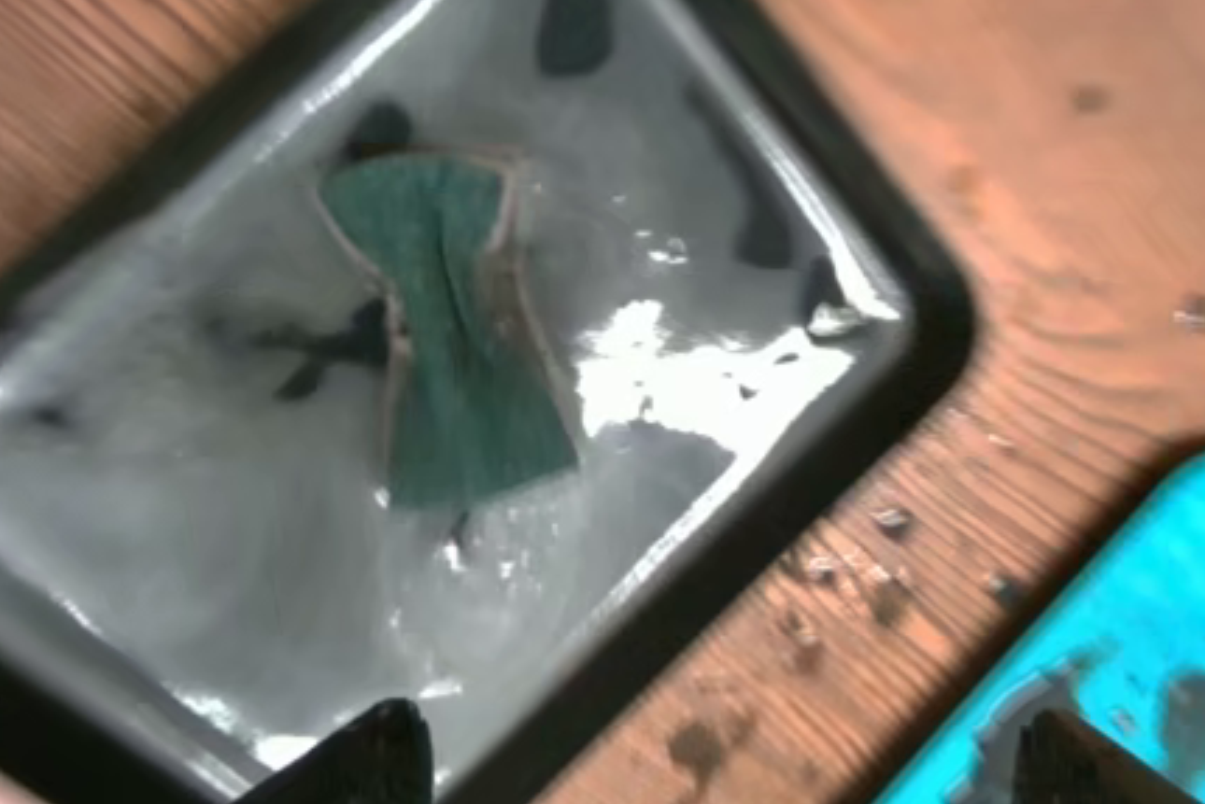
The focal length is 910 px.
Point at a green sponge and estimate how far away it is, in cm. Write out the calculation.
Position in the image: (418, 203)
Endpoints: (408, 153), (487, 497)
Span in pixels = √((487 - 408)² + (497 - 153)²) = 353 px
Physical span ≈ 8.9 cm
Distance = focal length · physical span / span in pixels = 910 · 8.9 / 353 = 22.9 cm
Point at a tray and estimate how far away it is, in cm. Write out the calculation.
Position in the image: (138, 592)
Endpoints: (5, 770), (801, 67)
Span in pixels = √((801 - 5)² + (770 - 67)²) = 1062 px
Physical span ≈ 27.2 cm
Distance = focal length · physical span / span in pixels = 910 · 27.2 / 1062 = 23.3 cm
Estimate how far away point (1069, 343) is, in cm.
31.7
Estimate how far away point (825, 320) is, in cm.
28.5
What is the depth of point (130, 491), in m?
0.242
